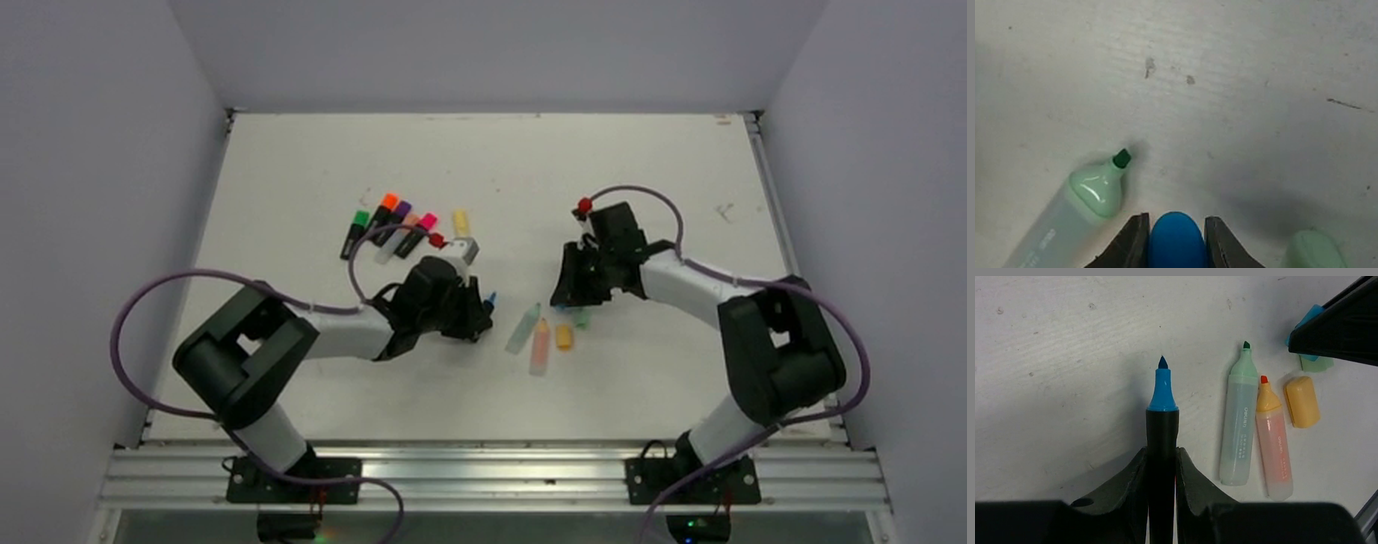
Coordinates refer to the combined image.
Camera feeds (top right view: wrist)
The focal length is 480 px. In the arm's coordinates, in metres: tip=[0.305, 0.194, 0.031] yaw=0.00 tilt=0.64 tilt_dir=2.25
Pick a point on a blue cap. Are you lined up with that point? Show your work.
Blue cap: pixel (1177, 261)
Where the gripper would land if lowered vertically: (1203, 180)
Error right in the picture ~ 0.012 m, after correcting for the viewing angle (in raw pixels, the point is left of the landing spot)
Error up in the picture ~ 0.001 m
Picture right, in the arm's axes = (cos(yaw), sin(yaw)) = (cos(0.00), sin(0.00)) = (1.000, 0.000)
Picture up, in the arm's axes = (-sin(yaw), cos(yaw)) = (0.000, 1.000)
Move = error right * picture right + error up * picture up = 0.012 * (1.000, 0.000) + 0.001 * (0.000, 1.000) = (0.012, 0.001) m
New position = tip + move = (0.305, 0.194) + (0.012, 0.001) = (0.317, 0.195) m
Length of the move = sqrt(0.012**2 + 0.001**2) = 0.012 m
Lined up (within 0.02 m)? 0.012 < 0.02, so yes
